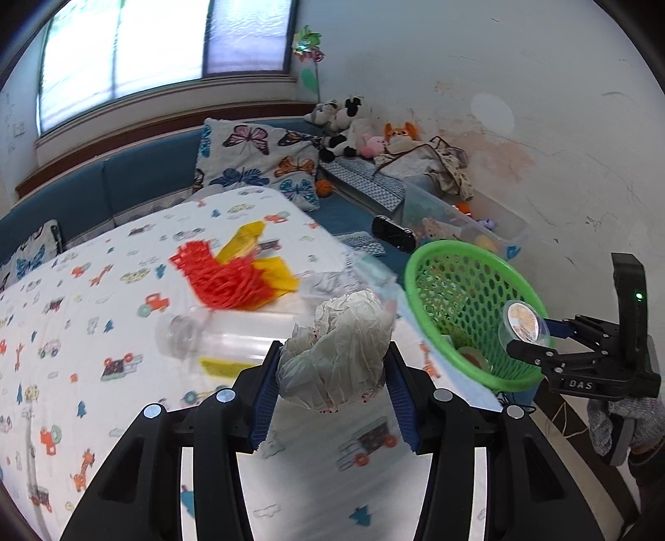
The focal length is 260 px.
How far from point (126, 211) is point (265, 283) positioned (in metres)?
1.103

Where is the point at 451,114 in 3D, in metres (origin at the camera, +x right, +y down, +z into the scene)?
(0.494, -0.698, 0.802)

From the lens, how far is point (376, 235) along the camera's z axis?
3.118 ft

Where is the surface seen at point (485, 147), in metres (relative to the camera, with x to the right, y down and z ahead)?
(0.591, -0.522, 0.751)

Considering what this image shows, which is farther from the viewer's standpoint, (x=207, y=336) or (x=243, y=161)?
(x=243, y=161)

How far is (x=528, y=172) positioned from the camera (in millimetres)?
645

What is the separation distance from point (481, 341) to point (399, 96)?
3.703 ft

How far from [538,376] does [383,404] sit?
213 millimetres

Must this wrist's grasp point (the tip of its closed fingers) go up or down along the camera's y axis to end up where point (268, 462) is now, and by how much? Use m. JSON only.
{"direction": "down", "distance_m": 0.103}

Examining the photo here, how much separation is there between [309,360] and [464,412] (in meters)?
0.062

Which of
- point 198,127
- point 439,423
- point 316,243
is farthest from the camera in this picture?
point 198,127

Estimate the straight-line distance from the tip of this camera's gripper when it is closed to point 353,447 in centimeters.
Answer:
10.8

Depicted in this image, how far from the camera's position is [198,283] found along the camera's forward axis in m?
0.203

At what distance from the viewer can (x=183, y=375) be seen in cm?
20.0

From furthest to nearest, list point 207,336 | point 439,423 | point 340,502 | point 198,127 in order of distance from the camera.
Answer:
1. point 198,127
2. point 207,336
3. point 340,502
4. point 439,423

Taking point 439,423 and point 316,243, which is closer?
point 439,423

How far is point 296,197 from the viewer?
104.7 centimetres

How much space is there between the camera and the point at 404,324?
275mm

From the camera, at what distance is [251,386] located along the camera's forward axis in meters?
0.083

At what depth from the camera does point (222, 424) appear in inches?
2.40

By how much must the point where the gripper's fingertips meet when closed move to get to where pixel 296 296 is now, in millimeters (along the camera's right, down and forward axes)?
(-40, -20, 161)

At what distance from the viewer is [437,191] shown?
2.997ft

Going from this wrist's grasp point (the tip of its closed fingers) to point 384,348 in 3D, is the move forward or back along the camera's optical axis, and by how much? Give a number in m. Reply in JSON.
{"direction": "back", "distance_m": 0.024}

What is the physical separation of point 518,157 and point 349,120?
0.811 metres

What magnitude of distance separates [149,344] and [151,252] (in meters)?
0.177

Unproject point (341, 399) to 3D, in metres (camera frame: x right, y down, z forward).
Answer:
(0.004, 0.048, 0.100)

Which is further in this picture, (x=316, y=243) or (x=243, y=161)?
(x=243, y=161)
